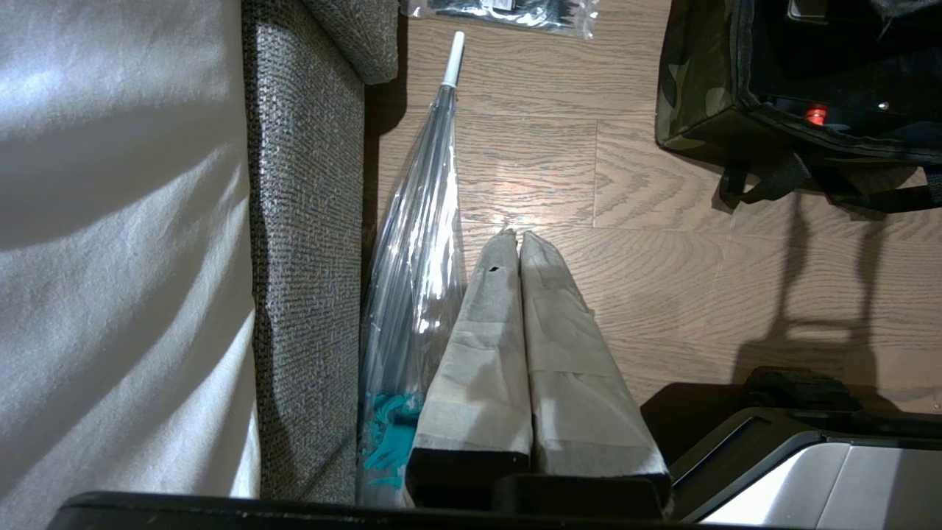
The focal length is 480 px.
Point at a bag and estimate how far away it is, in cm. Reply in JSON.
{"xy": [799, 90], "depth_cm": 40.5}
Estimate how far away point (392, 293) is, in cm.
52.8
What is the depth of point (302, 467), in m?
0.324
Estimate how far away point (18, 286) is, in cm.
12.7
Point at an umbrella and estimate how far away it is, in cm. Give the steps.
Pixel: (413, 291)
Edge pixels: (373, 261), (460, 278)
Span in the image = sqrt((460 - 373)^2 + (278 - 261)^2) = 89 px
Physical span ≈ 10.2 cm
Depth = focal length * physical span / span in the image = 480 * 10.2 / 89 = 55.0 cm
